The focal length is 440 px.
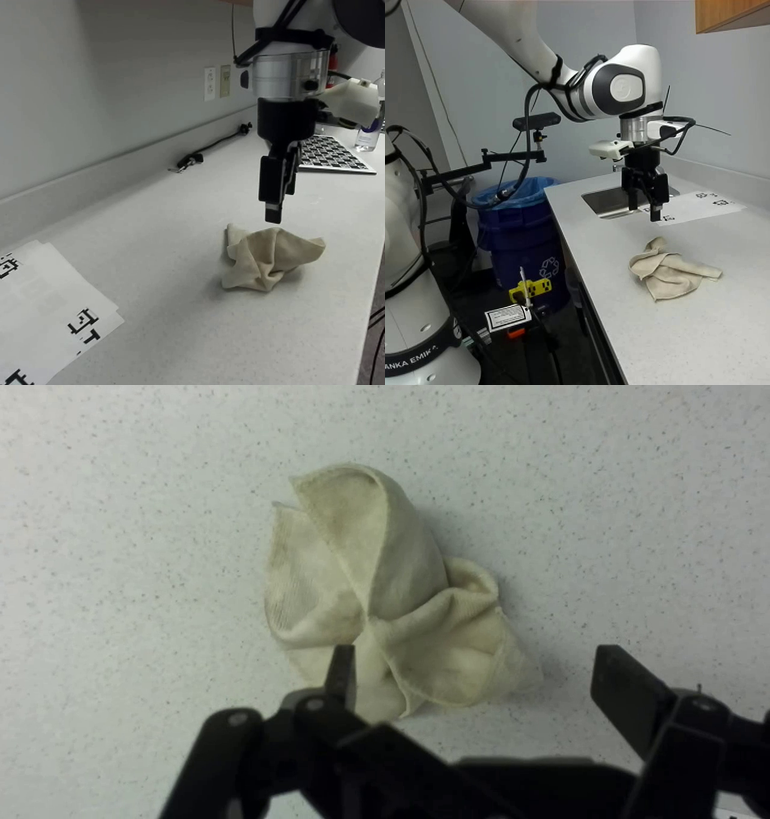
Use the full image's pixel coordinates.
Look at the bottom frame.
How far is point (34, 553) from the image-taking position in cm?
30.8

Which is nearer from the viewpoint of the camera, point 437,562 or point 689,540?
point 437,562

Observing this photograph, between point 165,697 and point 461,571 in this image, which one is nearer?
point 461,571

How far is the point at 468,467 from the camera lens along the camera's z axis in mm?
282

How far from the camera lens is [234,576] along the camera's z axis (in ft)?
1.008

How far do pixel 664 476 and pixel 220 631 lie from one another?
1.028ft

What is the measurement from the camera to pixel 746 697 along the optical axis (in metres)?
0.313

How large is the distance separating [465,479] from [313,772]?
21.9 cm

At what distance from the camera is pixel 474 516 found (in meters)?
0.289

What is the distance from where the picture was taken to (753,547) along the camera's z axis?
287 millimetres

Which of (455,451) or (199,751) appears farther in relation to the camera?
(455,451)

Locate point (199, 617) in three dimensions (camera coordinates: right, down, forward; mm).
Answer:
(-135, 10, 316)

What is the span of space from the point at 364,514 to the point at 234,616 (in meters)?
0.135

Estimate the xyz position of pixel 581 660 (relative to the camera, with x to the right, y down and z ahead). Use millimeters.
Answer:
(138, 40, 312)

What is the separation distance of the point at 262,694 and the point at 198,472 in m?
0.162

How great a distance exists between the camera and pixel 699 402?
269 mm

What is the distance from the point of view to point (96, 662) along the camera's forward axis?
328mm
